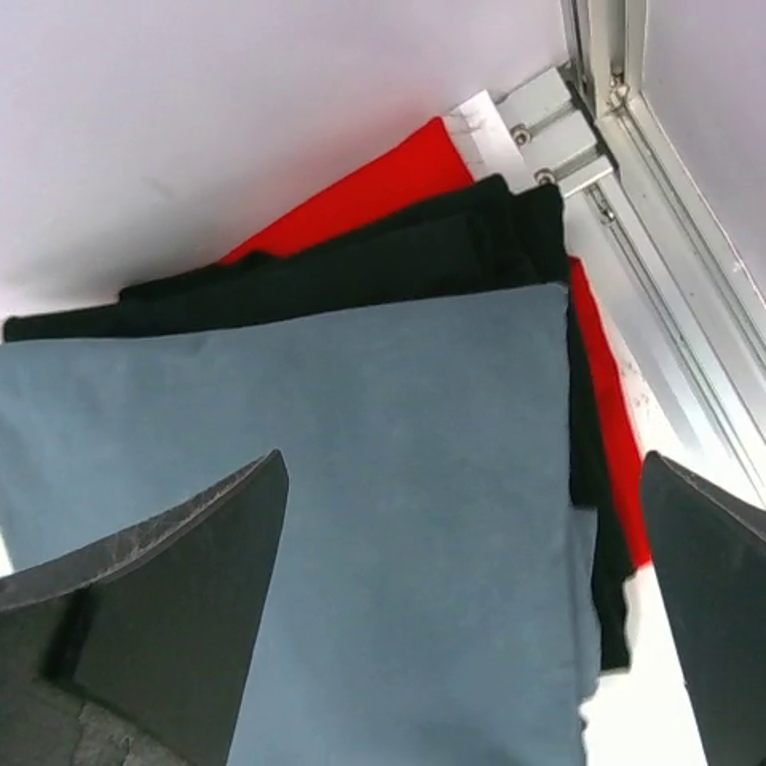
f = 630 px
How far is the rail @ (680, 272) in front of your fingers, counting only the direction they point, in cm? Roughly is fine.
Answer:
Around 17 cm forward.
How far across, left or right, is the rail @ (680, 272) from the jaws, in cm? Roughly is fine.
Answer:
11 cm right.
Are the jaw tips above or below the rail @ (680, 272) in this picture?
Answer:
In the picture, the jaw tips are below the rail @ (680, 272).
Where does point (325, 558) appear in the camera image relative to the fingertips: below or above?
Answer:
Point (325, 558) appears below the fingertips in the camera image.
